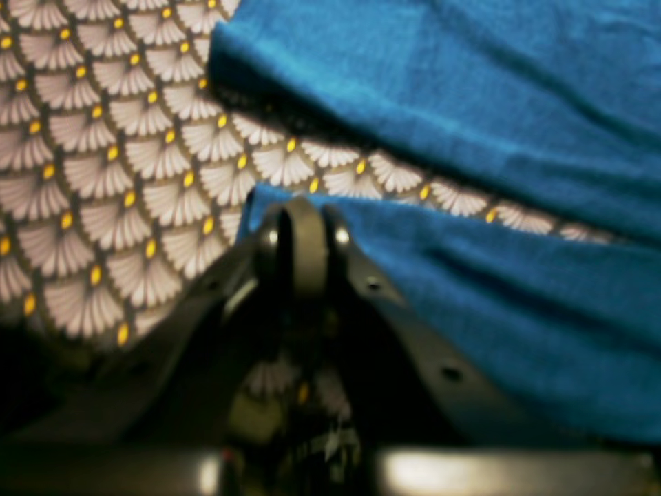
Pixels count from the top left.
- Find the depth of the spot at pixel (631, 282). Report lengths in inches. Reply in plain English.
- Around 8.3in.
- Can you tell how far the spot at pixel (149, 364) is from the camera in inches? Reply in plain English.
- That's 2.4in.
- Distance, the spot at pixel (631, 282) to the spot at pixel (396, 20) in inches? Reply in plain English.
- Best guess: 8.1in.
